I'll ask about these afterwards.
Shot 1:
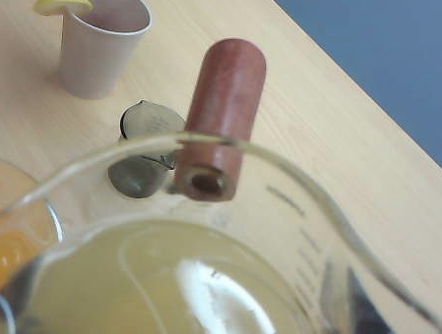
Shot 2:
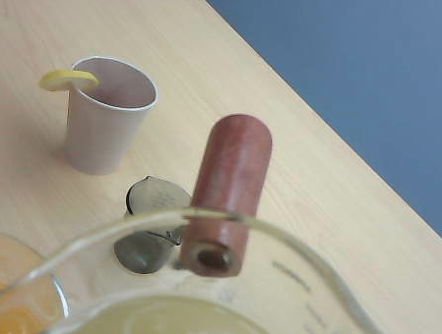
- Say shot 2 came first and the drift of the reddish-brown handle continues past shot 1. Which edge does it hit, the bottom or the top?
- The top
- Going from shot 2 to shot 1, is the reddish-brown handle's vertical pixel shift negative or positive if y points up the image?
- Positive
